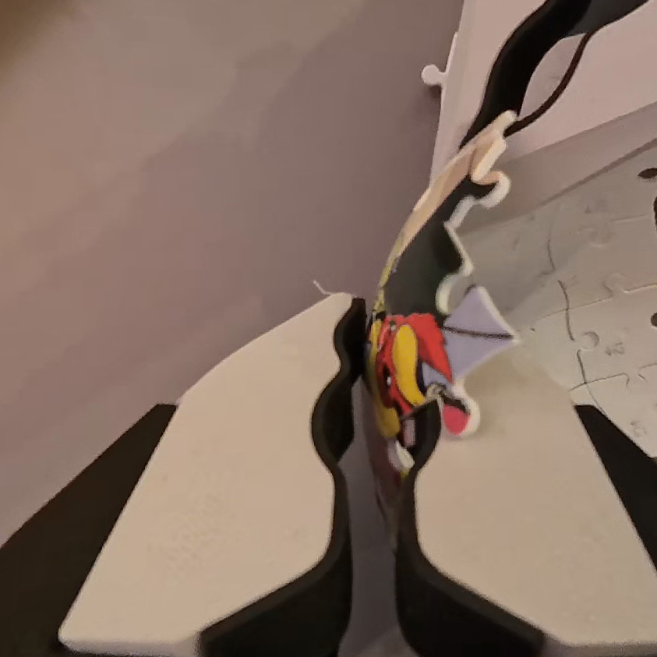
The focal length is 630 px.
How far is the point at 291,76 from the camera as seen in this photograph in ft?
0.62

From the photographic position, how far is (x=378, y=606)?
0.637ft

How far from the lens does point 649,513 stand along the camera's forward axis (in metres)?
0.07

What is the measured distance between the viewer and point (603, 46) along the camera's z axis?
0.10 meters

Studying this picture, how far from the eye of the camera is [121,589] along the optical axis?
0.07 metres

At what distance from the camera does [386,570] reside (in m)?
0.19

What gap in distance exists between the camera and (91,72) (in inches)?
7.46

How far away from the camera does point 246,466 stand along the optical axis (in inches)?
3.32

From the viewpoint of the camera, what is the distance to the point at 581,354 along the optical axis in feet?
0.61
